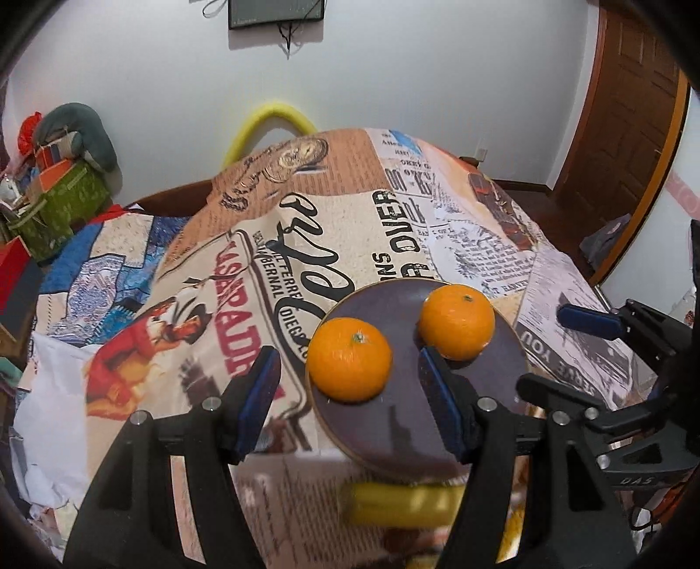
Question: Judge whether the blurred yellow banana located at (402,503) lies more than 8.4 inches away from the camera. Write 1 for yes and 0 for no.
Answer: 0

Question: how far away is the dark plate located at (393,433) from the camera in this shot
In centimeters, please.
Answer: ~17.6 centimeters

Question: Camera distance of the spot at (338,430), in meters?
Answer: ~0.168 meters

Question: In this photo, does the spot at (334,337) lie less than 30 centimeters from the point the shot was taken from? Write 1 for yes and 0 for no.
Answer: 1

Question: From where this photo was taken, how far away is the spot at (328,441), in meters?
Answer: ~0.170 meters

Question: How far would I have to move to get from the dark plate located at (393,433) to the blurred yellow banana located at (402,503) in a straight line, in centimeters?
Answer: ~5.9 centimeters

